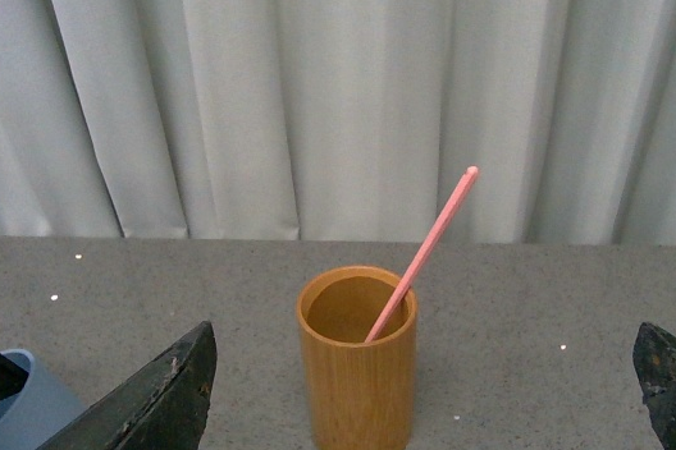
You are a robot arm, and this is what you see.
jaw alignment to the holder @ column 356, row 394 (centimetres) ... 1.9 left / 19.6 down
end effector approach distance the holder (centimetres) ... 15.6
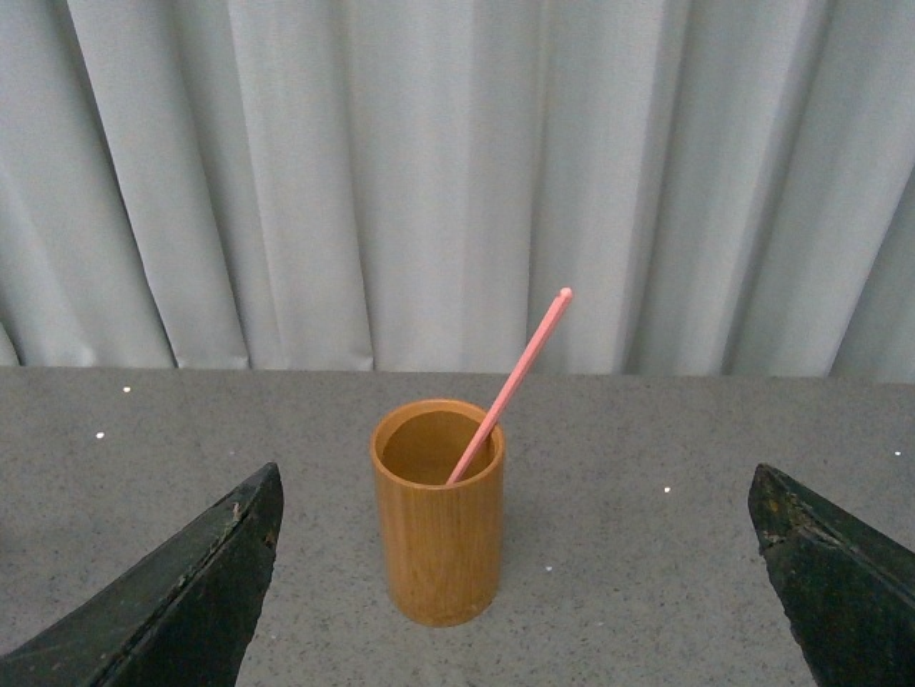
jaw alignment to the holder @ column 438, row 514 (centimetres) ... 2.0 left / 17.4 down
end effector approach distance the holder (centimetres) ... 15.8
